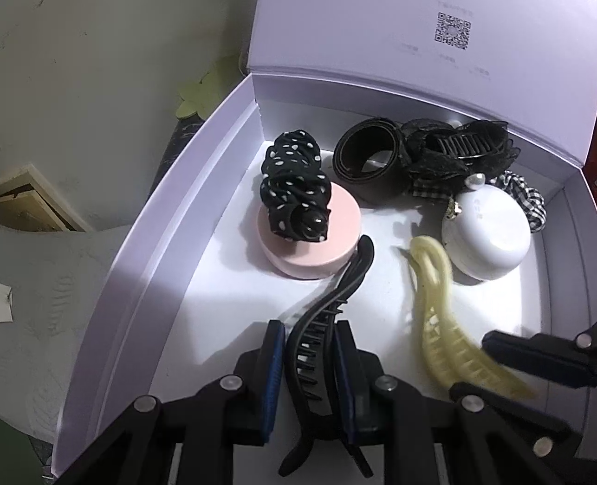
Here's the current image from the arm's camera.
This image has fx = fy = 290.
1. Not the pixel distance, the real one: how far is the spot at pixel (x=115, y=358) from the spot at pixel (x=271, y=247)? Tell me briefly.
Around 3.4 inches.
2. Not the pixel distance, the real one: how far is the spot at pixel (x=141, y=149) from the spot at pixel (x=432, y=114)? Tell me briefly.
Around 17.0 inches.
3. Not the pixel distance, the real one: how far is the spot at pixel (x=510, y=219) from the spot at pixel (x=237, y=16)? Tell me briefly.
Around 12.6 inches.
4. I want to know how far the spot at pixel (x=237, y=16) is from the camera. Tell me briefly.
The spot at pixel (x=237, y=16) sits about 9.3 inches away.
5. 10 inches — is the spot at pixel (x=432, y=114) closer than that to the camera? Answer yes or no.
Yes.
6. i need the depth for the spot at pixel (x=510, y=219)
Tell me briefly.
Close to 4.6 inches.
